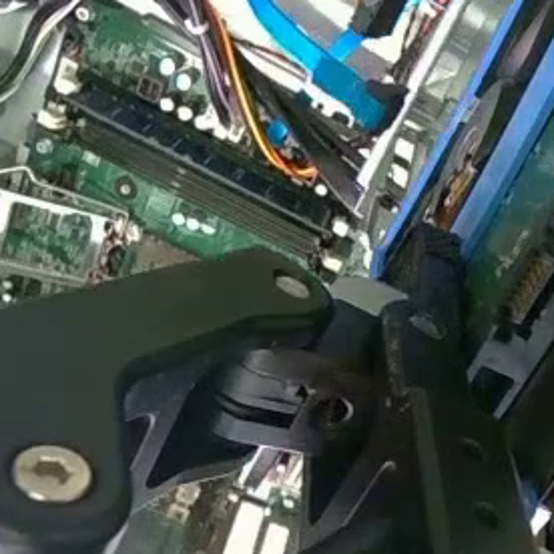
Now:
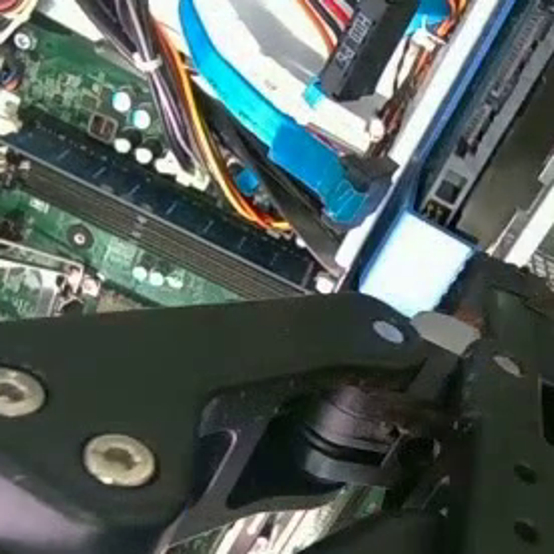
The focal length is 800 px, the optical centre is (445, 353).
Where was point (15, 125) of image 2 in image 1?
[76, 85]
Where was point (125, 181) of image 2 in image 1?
[169, 136]
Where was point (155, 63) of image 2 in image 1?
[203, 27]
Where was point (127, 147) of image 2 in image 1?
[170, 106]
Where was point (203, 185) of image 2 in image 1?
[237, 138]
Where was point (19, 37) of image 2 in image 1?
[80, 10]
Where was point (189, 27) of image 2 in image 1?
out of view
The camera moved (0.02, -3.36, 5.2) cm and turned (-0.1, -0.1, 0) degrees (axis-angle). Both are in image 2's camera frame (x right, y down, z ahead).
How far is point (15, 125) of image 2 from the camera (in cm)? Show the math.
Match in image 1: (76, 85)
Lens distortion: too large to triangulate
Estimated depth ≈ 31.4 cm
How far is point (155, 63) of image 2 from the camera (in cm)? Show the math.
Match in image 1: (203, 27)
Lens distortion: small
Without the rotation = (203, 27) rotated by (0.1, 0.1, 0) degrees = (204, 26)
Parallax in x = 204 - 155 = 49 px
Pixels from centre = 204 - 445 = -241 px
Depth = (focal length * move right - pixels from centre * move ahead) / parallax = (800 * 0.02 - (-241) * 5.2) / 49 = (16 - (-1253.2)) / 49 = 1269.2 / 49 = 25.9 cm
